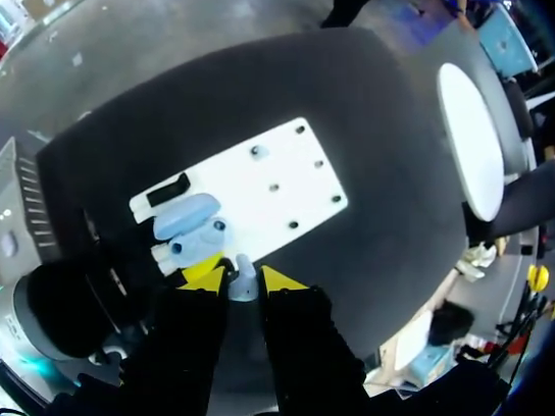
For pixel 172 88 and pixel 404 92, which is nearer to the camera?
pixel 172 88

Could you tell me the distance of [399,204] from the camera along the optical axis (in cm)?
36.2

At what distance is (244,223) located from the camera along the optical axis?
293 mm

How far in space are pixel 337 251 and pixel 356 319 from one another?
14.5cm

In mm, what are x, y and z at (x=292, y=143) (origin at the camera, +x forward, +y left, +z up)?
(314, -23, 96)

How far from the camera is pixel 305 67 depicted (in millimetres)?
332

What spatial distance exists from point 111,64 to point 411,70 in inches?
62.83

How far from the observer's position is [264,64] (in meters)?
0.315

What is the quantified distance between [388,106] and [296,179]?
269 mm

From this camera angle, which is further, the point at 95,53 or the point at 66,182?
the point at 95,53

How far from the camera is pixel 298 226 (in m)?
0.311

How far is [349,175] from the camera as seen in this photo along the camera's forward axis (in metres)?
0.339

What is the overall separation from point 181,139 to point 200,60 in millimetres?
155

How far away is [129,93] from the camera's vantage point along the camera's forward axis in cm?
26.0

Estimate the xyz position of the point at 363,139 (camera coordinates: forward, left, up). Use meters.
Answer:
(0.349, -0.156, 0.118)

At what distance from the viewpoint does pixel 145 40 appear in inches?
35.60

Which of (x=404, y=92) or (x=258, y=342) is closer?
(x=258, y=342)

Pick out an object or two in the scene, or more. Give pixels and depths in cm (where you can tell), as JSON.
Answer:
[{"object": "small pale blue earbud", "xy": [243, 271]}, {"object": "open case", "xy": [186, 221], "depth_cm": 12.7}]
